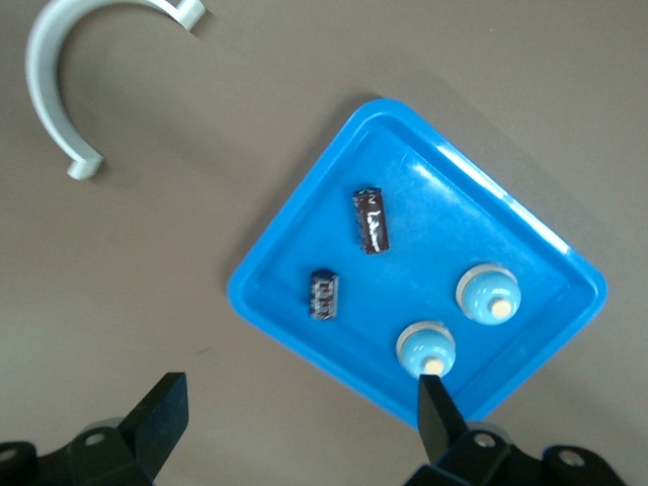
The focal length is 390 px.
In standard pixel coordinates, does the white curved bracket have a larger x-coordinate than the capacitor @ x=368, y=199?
No.
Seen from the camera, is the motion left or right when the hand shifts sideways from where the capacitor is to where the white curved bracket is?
Left.
